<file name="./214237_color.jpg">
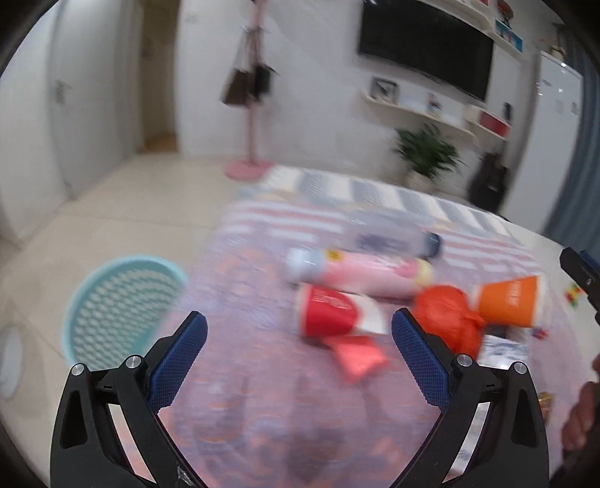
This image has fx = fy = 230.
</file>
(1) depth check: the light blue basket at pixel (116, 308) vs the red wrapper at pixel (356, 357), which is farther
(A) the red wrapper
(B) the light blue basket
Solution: (B)
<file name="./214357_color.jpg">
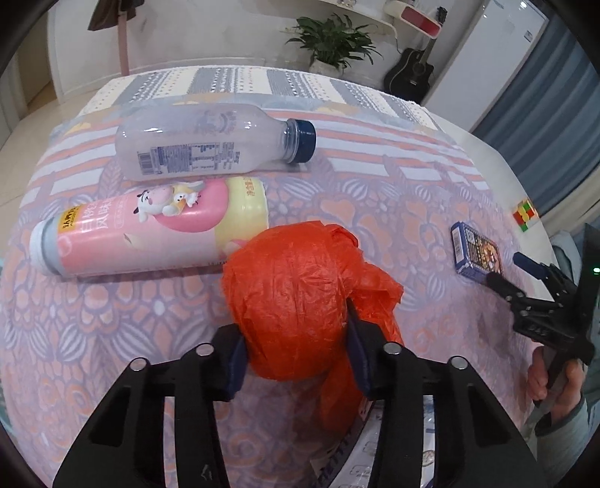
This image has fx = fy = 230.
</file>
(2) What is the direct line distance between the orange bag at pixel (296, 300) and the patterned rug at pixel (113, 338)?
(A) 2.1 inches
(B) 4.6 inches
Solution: (B)
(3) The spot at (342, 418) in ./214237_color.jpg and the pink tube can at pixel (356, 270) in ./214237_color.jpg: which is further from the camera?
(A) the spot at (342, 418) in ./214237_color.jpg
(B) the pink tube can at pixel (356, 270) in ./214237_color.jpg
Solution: (B)
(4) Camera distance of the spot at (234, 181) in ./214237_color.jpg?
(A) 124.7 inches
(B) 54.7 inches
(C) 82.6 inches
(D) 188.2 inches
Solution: (B)
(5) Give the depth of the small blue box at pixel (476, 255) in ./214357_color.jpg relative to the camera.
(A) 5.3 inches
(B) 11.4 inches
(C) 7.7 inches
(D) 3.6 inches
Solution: (C)
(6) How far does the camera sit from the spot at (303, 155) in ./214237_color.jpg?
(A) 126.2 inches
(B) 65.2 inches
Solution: (B)
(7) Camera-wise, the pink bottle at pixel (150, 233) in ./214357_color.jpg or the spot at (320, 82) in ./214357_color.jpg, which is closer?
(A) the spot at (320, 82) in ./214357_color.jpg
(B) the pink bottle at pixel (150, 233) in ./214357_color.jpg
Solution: (B)
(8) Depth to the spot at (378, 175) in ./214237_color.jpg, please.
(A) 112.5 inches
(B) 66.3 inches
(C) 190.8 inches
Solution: (B)
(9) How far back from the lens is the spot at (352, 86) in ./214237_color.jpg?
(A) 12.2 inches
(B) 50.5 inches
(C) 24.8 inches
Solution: (B)
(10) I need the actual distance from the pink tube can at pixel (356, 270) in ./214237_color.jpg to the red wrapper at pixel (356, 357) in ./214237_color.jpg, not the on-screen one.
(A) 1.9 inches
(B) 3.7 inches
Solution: (B)
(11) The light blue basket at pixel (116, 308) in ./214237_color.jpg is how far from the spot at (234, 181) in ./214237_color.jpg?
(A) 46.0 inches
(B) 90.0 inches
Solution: (A)
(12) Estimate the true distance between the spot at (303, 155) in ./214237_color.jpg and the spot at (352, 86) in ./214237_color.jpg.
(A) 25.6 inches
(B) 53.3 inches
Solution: (A)
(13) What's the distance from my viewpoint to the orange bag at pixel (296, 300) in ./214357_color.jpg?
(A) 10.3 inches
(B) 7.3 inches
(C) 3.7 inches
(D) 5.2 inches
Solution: (C)
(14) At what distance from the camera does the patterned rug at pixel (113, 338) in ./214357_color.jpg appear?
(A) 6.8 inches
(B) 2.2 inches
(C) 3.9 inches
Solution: (C)
